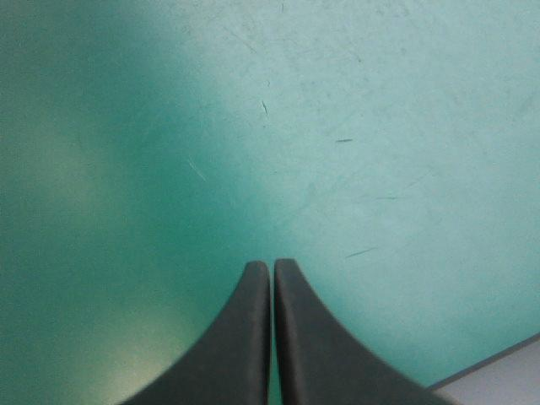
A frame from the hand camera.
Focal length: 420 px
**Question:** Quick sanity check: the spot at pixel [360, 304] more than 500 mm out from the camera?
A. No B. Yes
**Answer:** A

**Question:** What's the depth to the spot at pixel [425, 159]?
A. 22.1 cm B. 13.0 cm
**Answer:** A

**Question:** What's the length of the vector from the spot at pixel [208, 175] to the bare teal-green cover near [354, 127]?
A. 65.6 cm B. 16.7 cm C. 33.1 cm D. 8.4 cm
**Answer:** D

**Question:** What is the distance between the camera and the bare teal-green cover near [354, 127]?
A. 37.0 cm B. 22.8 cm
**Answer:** B

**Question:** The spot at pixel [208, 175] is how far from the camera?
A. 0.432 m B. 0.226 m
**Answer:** B

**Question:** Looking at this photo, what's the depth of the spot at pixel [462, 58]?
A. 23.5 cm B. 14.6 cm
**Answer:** A

